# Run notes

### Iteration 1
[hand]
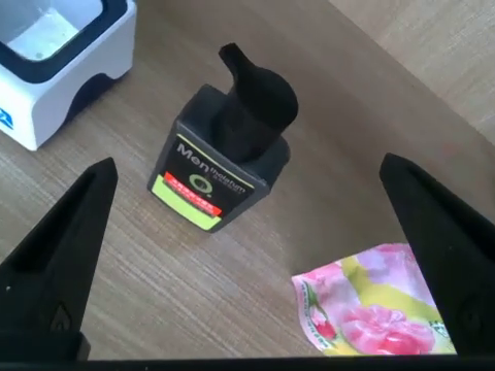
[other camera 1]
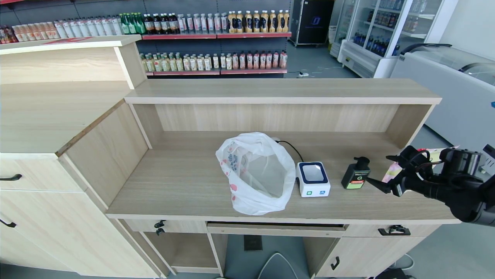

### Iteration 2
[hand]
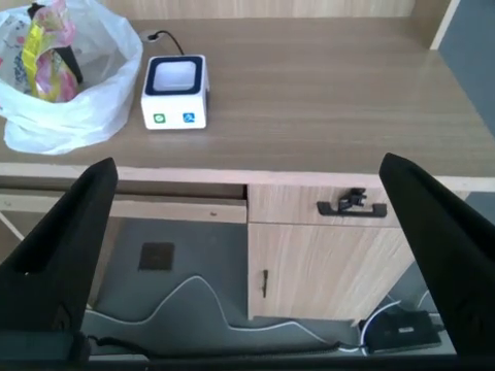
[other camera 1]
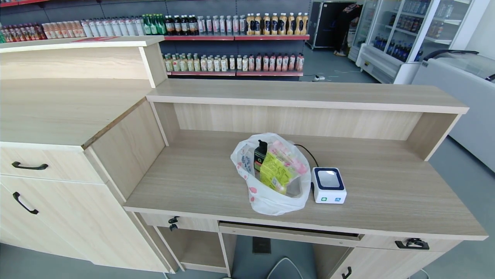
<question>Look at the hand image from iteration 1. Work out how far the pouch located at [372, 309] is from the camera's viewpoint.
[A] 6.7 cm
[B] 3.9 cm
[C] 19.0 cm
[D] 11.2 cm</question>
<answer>C</answer>
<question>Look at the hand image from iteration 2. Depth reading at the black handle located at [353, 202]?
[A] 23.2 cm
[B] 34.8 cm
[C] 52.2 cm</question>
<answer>C</answer>
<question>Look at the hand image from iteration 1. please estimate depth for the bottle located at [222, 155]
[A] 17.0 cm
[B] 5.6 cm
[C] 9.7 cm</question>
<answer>A</answer>
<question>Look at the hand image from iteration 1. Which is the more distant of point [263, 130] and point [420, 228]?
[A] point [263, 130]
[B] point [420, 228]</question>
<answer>A</answer>
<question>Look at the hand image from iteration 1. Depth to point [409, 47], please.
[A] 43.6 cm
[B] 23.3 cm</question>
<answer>A</answer>
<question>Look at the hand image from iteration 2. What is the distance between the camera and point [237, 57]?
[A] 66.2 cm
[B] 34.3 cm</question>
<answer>A</answer>
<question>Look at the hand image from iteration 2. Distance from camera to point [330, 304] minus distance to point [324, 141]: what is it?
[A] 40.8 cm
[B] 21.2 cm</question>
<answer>A</answer>
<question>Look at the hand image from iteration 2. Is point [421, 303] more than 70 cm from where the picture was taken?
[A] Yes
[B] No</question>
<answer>A</answer>
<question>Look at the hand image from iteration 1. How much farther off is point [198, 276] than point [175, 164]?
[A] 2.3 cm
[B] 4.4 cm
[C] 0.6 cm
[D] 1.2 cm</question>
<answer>B</answer>
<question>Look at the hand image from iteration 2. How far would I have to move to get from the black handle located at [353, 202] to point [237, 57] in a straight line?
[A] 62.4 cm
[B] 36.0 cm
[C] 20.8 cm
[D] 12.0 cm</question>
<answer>B</answer>
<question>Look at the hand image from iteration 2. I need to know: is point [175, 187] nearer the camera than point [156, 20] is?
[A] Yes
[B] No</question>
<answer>A</answer>
